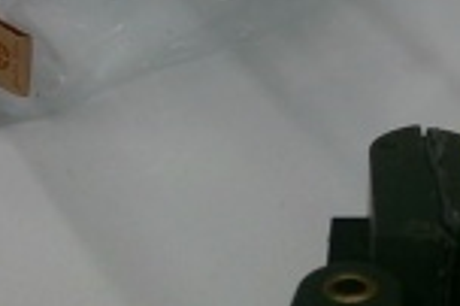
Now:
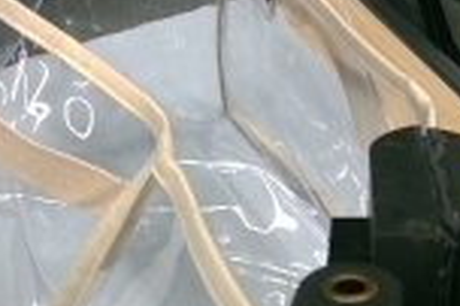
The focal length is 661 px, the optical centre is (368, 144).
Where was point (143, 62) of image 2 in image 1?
out of view
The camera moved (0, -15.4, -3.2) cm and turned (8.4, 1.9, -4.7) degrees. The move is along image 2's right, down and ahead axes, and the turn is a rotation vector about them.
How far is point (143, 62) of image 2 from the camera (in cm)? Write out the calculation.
Match in image 1: out of view, so can't triangulate
Depth ≈ 51.2 cm
